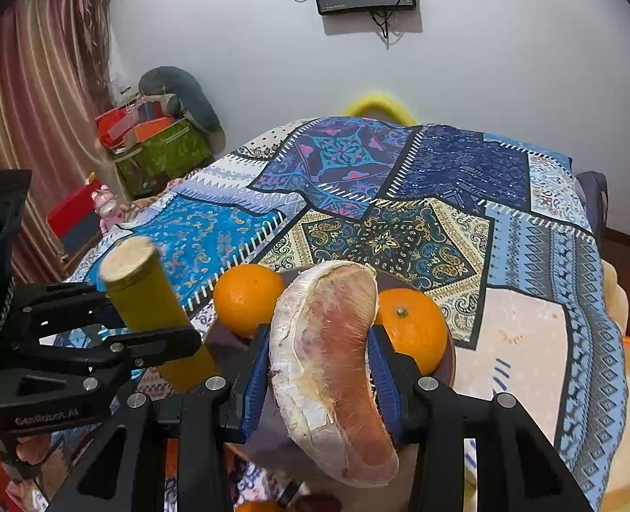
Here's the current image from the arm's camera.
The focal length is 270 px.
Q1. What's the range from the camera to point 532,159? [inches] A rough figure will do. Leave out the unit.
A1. 12

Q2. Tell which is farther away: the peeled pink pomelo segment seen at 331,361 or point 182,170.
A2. point 182,170

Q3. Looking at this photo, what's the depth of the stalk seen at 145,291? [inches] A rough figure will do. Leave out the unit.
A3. 4

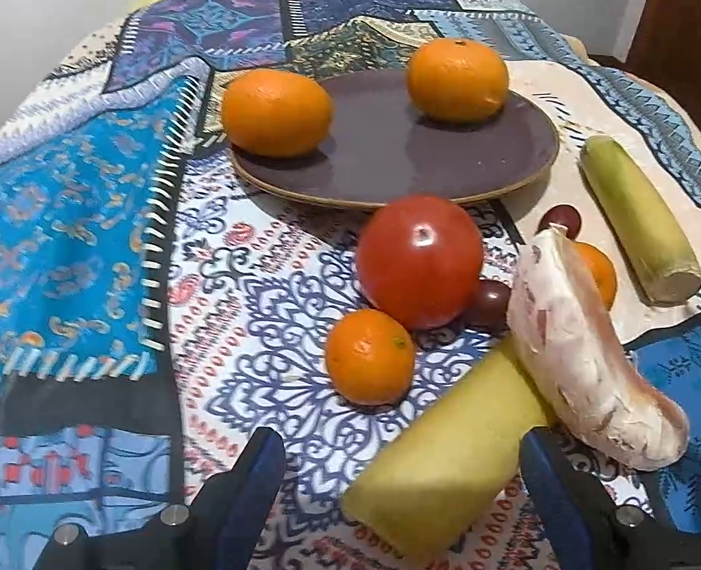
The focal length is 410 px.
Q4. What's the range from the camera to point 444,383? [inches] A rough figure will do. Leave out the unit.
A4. 6

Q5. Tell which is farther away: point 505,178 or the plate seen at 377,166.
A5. plate seen at 377,166

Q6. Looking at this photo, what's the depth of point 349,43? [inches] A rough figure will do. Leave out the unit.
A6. 13

